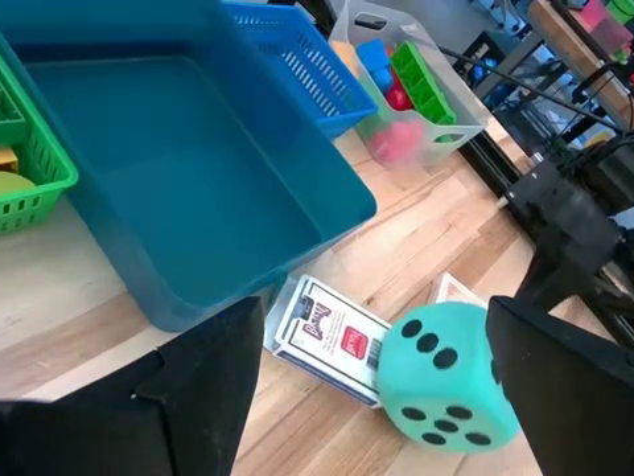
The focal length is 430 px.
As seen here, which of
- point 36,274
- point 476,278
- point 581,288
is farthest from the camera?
point 476,278

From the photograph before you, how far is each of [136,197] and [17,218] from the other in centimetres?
8.0

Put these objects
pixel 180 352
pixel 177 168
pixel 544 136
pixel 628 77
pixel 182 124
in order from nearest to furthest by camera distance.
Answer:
pixel 180 352 → pixel 177 168 → pixel 182 124 → pixel 628 77 → pixel 544 136

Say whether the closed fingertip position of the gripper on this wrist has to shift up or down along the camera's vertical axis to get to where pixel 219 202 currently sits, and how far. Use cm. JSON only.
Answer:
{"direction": "up", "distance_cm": 4.9}

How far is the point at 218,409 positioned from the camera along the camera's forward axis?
0.077 m

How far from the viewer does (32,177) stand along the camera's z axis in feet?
0.901

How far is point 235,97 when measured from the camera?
1.347 ft

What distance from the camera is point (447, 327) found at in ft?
0.949

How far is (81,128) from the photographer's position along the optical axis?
0.330 m

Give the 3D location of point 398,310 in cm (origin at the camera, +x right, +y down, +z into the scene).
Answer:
(7.5, 6.6, 38.9)

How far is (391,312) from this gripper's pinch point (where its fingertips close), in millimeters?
284

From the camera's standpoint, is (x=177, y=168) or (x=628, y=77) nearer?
(x=177, y=168)

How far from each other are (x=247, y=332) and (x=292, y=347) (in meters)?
0.212

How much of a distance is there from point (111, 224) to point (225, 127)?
0.602 feet

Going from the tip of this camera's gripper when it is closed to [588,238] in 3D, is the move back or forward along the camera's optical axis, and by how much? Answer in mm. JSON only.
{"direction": "forward", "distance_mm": 105}

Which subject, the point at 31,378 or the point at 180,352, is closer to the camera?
the point at 180,352

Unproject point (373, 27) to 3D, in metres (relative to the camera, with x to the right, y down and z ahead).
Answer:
(0.073, -0.272, 0.549)

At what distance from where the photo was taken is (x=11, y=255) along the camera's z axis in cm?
26.2

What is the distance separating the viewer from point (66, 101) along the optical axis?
335 millimetres

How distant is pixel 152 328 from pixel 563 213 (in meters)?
0.251

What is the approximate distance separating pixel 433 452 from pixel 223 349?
310 millimetres

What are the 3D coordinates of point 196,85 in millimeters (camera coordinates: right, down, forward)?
(-114, -145, 414)

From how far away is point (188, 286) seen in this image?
12.00 inches

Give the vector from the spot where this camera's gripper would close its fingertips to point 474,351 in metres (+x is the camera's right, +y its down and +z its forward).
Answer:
(0.083, 0.052, 0.156)

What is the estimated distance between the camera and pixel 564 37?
5.260 ft

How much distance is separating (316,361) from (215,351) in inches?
9.21

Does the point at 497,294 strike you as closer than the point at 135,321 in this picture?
No
